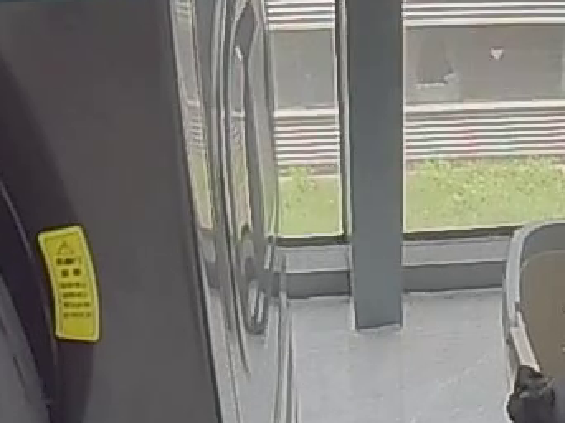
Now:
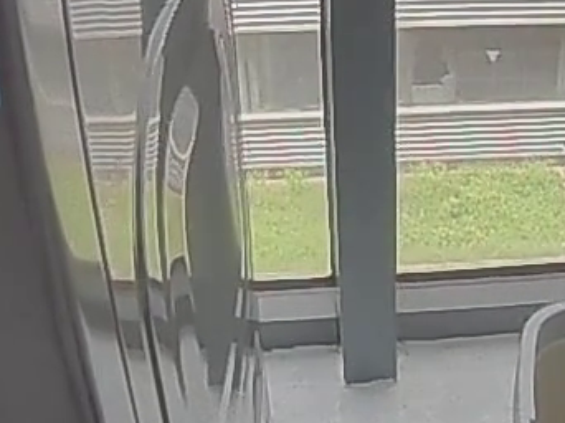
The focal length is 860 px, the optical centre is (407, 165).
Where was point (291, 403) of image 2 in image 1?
[309, 344]
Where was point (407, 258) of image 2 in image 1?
[413, 223]
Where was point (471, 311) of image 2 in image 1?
[471, 264]
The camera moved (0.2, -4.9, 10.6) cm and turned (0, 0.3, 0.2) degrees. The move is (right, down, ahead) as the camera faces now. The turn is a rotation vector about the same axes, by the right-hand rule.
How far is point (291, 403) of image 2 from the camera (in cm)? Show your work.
In image 1: (309, 344)
Lens distortion: too large to triangulate
Estimated depth ≈ 99.5 cm
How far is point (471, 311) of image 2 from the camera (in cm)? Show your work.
In image 1: (471, 264)
Lens distortion: small
Without the rotation = (471, 264) rotated by (0, -0.3, -0.2) degrees = (467, 264)
Shift in y = 264 − 311 = -47 px
Pixels from centre = 264 − 165 = 99 px
Depth = (focal length × move down − pixels from centre × move ahead) ÷ shift = (860 × (-4.9) − 99 × 10.6) ÷ (-47) = (-4214 − 1049.4) ÷ (-47) = -5263.4 ÷ (-47) = 112.0 cm
